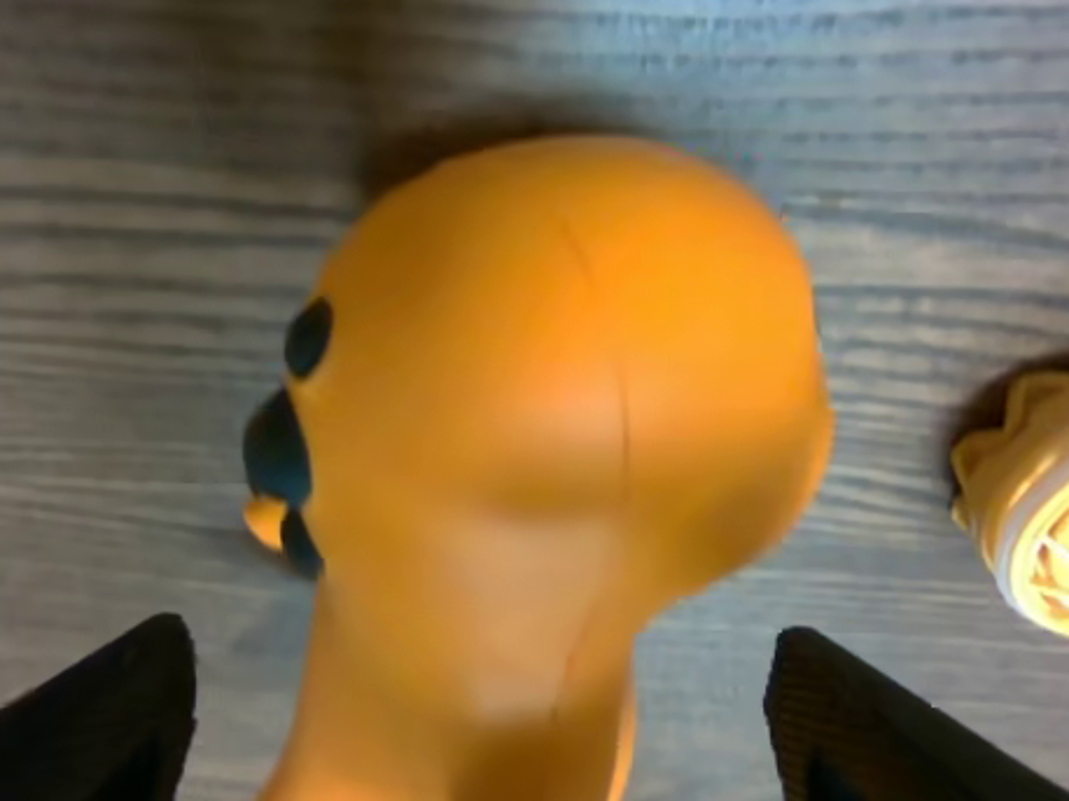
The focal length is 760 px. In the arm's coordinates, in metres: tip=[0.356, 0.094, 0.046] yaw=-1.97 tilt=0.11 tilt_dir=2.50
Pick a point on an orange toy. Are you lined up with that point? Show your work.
Orange toy: pixel (538, 442)
Where the gripper would land: (478, 651)
Gap right in the picture ≈ 0.006 m
Gap up in the picture ≈ 0.037 m
Picture right, in the arm's axes = (cos(yaw), sin(yaw)) = (cos(-1.97), sin(-1.97)) = (-0.389, -0.921)
Picture up, in the arm's axes = (-sin(yaw), cos(yaw)) = (0.921, -0.389)
Move = gap right × picture right + gap up × picture up = 0.006 × (-0.389, -0.921) + 0.037 × (0.921, -0.389) = (0.032, -0.020) m
New position = tip + move = (0.356, 0.094) + (0.032, -0.020) = (0.388, 0.074) m
Length of the move = √(0.032² + (-0.020)²) = 0.038 m
Lined up (within 0.02 m)? 0.038 ≥ 0.02, so no
